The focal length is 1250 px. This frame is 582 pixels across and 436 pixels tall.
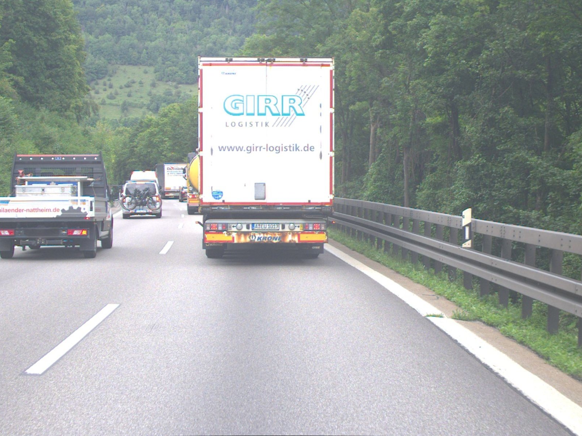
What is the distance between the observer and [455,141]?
4978cm

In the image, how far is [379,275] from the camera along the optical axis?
21.2 metres

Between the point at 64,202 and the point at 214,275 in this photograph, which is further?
the point at 64,202

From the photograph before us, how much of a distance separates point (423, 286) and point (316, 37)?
5131 cm

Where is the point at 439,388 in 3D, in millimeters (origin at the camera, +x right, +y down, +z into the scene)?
(1156, 1327, 9753)

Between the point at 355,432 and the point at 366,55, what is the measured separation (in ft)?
162

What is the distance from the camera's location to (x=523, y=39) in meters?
33.7

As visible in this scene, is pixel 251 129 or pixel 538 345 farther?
pixel 251 129

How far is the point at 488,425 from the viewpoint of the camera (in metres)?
8.15

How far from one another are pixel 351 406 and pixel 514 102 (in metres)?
29.9

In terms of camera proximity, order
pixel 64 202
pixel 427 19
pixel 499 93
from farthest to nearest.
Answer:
pixel 427 19 → pixel 499 93 → pixel 64 202

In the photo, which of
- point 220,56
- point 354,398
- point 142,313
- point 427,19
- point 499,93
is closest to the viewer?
point 354,398

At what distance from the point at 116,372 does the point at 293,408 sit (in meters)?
2.15

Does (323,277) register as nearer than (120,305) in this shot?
No

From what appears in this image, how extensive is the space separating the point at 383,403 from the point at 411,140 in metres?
37.9

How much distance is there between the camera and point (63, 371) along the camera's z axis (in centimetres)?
1022

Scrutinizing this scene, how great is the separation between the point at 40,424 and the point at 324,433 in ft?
5.98

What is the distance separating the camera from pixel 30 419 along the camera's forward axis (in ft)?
26.8

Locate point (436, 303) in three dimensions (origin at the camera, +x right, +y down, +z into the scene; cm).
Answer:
(193, 113, 1652)

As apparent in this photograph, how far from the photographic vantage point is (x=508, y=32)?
121 ft

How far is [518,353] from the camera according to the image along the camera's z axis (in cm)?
1203

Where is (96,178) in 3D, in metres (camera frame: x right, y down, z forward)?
(-4.16, -0.84, 26.65)

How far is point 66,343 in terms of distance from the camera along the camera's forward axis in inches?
470
